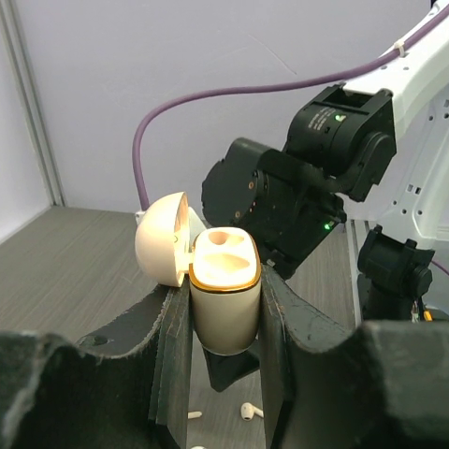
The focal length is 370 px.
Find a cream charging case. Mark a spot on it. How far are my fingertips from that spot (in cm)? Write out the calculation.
Where the fingertips would meet: at (225, 271), depth ≈ 14.9 cm
Cream charging case: at (221, 262), depth ≈ 11.6 cm
Ahead = object depth − fingertip depth = 11.6 − 14.9 = -3.3 cm
Right of the fingertips ≈ -0.1 cm
Down from the fingertips ≈ -0.7 cm
Straight-line distance = √(ahead² + right² + down²) = √((-3.3)² + (-0.1)² + (-0.7)²) = 3.4 cm
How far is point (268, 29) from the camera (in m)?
0.664
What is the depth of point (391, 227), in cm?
46.5
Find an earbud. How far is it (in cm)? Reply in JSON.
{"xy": [248, 411], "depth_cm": 42.3}
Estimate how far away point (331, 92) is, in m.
0.314
